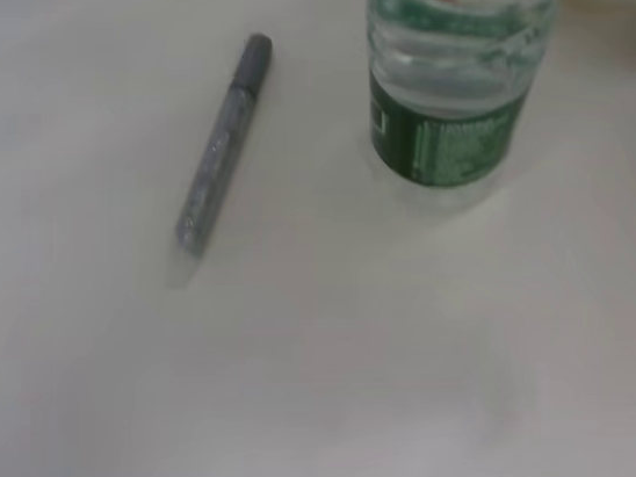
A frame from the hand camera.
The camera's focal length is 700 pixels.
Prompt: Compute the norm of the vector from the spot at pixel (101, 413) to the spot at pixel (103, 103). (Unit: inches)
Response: ~6.0 in

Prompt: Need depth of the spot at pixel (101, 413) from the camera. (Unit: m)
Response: ~0.289 m

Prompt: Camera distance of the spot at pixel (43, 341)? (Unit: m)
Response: ~0.304 m

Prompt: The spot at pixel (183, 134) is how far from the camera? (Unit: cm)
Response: ~34.0 cm

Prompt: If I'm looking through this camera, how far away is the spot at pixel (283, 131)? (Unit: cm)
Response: ~33.6 cm

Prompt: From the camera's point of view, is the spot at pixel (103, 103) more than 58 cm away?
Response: no

